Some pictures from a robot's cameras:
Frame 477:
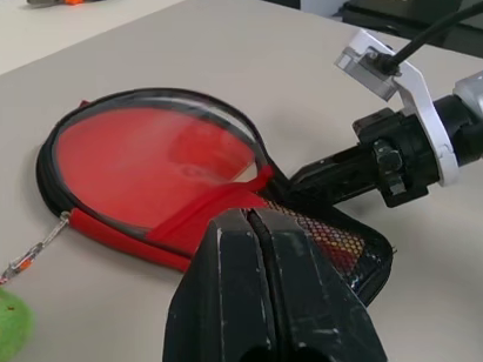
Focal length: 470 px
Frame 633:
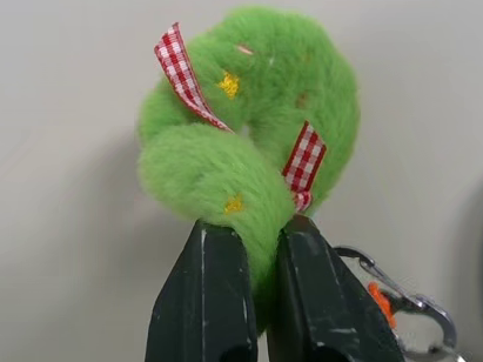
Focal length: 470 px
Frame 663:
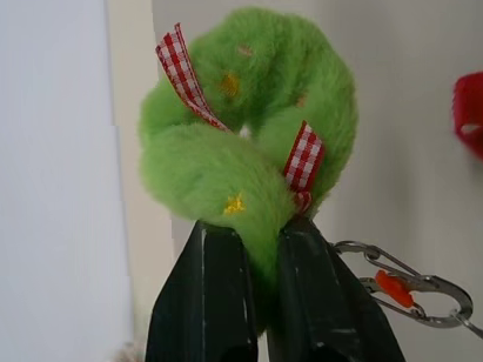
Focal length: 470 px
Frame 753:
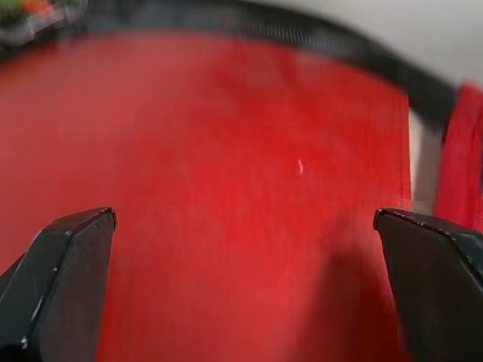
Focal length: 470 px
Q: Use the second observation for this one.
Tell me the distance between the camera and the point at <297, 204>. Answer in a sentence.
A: From the lens, the point at <297, 204> is about 0.107 m away.
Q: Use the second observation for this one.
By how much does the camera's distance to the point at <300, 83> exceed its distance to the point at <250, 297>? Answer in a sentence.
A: Relative to the point at <250, 297>, the point at <300, 83> is further back by 0.052 m.
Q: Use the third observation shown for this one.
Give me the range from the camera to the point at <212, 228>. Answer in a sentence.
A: The photo places the point at <212, 228> at a depth of 0.079 m.
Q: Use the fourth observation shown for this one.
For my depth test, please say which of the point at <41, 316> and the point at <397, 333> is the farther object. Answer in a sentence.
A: Between the point at <397, 333> and the point at <41, 316>, the one that lies farther from the camera is the point at <397, 333>.
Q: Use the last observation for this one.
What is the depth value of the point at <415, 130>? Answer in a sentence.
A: From where the picture was taken, the point at <415, 130> is about 0.144 m away.
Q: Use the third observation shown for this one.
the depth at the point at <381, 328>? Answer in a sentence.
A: The camera sees the point at <381, 328> at a depth of 0.068 m.
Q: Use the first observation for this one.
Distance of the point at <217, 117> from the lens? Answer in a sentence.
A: The point at <217, 117> is at a depth of 0.429 m.
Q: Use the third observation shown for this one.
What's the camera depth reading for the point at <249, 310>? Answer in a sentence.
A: The camera's distance to the point at <249, 310> comes out to 0.065 m.
